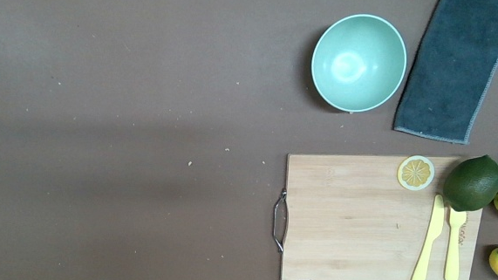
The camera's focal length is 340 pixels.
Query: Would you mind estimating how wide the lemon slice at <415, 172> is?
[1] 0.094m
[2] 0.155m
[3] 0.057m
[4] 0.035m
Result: [3]
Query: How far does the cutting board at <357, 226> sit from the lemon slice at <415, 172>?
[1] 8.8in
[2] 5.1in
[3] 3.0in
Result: [2]
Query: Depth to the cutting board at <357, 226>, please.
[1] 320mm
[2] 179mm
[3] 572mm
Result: [3]
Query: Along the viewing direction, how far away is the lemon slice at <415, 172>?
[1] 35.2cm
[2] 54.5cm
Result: [2]
